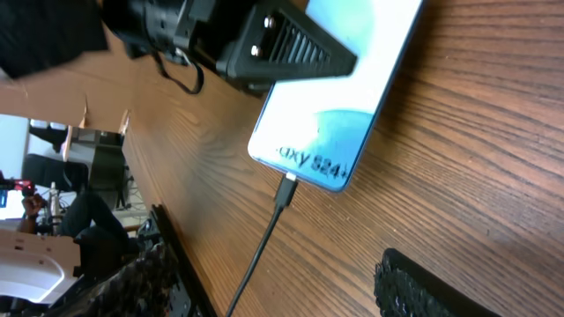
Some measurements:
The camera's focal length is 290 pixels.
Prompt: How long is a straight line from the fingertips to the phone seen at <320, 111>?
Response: 4.9 in

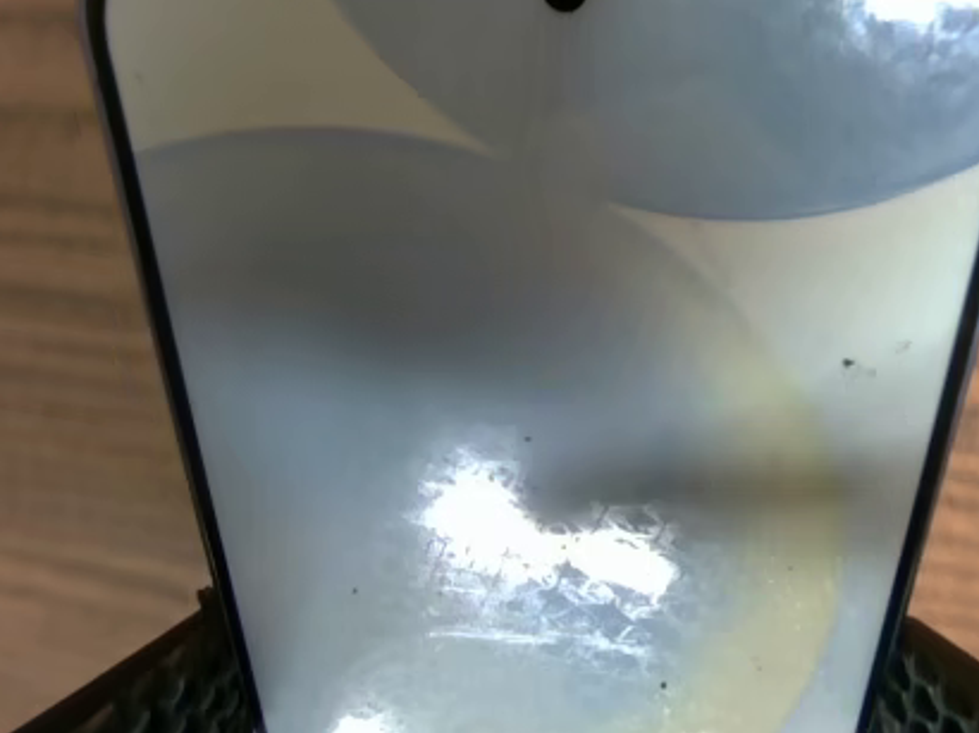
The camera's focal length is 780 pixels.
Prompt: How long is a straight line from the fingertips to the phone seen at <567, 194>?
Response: 2.3 in

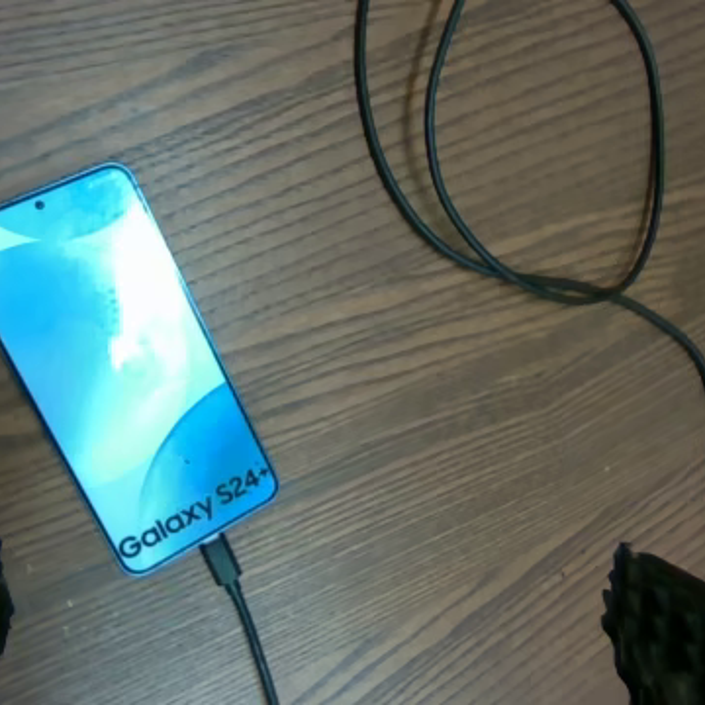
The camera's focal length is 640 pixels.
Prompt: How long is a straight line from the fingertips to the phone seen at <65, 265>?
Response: 7.6 in

